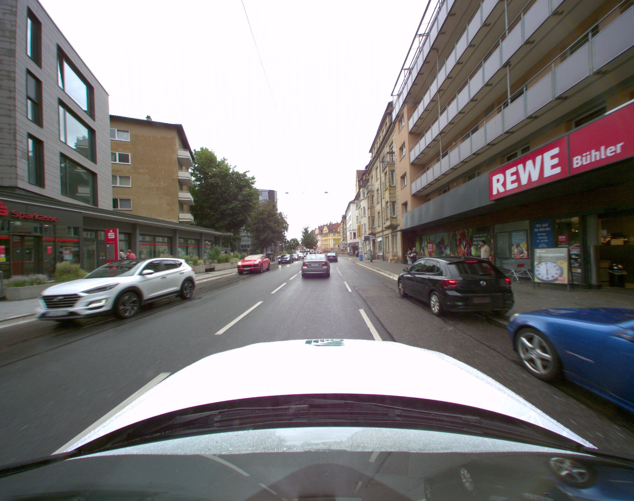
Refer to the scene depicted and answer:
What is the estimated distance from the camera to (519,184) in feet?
25.5

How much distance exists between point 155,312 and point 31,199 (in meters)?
13.0

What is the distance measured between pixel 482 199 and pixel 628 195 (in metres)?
3.84

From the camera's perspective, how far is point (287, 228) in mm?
47819

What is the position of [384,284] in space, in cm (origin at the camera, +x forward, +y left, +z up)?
(1102, -294, -163)

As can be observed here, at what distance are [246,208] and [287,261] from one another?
1205 cm

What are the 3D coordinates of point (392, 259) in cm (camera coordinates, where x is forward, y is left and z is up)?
(2549, -769, -107)

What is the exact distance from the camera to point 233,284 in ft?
42.4

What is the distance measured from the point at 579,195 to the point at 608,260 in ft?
12.7

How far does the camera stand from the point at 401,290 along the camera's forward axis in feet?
27.9

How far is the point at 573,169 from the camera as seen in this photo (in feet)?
19.7

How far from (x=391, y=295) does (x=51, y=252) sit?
1759 centimetres

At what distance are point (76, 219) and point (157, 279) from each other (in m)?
11.6

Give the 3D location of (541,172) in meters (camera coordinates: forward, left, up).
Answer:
(6.93, -6.43, 2.22)

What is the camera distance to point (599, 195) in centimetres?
720

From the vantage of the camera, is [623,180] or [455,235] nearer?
[623,180]

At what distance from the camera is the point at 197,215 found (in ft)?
133

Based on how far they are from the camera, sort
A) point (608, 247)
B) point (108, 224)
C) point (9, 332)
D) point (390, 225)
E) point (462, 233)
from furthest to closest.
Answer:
point (390, 225) > point (108, 224) > point (462, 233) > point (608, 247) > point (9, 332)

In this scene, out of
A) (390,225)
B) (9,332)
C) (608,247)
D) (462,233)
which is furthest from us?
(390,225)

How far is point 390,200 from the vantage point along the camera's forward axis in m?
25.0

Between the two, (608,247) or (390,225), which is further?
(390,225)

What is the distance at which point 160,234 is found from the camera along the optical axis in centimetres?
2246
